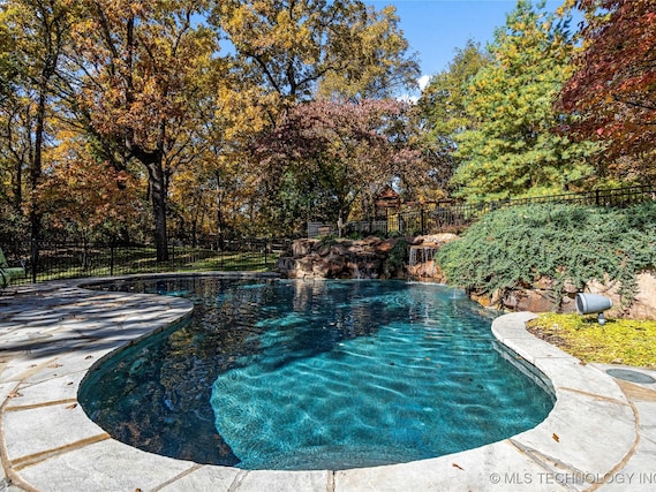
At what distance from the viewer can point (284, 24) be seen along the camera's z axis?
16907 millimetres

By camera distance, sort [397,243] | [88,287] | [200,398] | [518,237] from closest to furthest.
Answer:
[200,398]
[518,237]
[88,287]
[397,243]

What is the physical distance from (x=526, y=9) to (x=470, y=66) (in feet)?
29.0

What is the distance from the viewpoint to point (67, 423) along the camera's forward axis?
244 centimetres

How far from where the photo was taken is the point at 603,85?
6.45 metres

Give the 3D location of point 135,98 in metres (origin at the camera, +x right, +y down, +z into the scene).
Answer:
(-7.99, -6.13, 14.79)

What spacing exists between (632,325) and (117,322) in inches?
298

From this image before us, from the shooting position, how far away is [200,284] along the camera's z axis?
12.4 m

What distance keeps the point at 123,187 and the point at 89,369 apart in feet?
54.2

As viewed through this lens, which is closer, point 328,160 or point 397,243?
point 397,243

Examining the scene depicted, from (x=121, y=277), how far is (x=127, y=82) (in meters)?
8.75

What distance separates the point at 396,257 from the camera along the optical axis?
44.0 ft

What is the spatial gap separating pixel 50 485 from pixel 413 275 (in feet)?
39.6

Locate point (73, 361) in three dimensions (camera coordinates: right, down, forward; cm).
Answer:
(-266, 120, 373)

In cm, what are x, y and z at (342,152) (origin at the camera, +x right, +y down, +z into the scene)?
(75, -460, 1745)

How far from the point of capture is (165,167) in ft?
66.5

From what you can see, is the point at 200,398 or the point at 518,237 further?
the point at 518,237

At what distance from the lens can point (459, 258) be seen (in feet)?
26.1

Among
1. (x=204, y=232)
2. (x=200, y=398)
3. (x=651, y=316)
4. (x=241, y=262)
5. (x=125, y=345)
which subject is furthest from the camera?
(x=204, y=232)

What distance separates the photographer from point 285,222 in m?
22.9

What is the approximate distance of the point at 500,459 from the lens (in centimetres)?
199

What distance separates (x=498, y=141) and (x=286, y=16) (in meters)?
11.5

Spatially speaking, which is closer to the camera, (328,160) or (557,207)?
(557,207)
